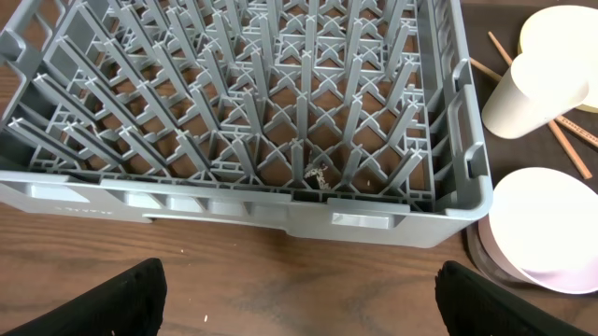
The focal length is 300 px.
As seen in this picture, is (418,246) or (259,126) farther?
(259,126)

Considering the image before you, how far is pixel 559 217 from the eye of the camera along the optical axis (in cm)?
31.6

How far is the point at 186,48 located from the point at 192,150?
168 mm

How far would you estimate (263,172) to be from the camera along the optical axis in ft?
1.149

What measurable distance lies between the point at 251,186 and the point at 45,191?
18.7 centimetres

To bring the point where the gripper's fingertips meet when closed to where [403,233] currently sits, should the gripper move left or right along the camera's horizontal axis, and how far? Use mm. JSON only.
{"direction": "right", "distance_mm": 95}

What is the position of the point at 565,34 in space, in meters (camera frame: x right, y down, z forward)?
(0.386, -0.197, 0.439)

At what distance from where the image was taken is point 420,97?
0.379 metres

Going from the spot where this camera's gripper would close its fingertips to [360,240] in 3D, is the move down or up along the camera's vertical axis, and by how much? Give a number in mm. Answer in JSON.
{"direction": "down", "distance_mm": 40}

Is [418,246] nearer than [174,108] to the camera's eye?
Yes

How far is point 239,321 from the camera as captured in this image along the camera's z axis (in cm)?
29.5

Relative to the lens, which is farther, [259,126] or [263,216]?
[259,126]

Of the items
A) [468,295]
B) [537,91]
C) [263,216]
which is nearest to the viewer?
[468,295]

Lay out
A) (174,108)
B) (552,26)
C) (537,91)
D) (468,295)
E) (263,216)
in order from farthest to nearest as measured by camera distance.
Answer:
(552,26) → (174,108) → (537,91) → (263,216) → (468,295)

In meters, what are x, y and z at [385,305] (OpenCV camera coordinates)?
(0.083, 0.136, 0.300)

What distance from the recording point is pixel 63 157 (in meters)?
0.334

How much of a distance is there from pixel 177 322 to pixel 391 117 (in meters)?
0.328

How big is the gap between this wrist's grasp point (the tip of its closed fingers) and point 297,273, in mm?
230

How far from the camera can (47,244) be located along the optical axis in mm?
325

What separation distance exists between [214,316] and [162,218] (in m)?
0.120

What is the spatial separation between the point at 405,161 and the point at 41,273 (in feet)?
1.264

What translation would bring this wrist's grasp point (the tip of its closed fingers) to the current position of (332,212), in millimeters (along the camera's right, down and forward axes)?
(26, 2, 152)

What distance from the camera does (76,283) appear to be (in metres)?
0.309

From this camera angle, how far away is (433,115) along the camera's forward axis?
36.5cm

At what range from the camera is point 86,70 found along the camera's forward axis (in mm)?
356

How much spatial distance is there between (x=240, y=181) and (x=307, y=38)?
0.640 feet

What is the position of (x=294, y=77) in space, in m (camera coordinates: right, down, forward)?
(-0.009, -0.117, 0.392)
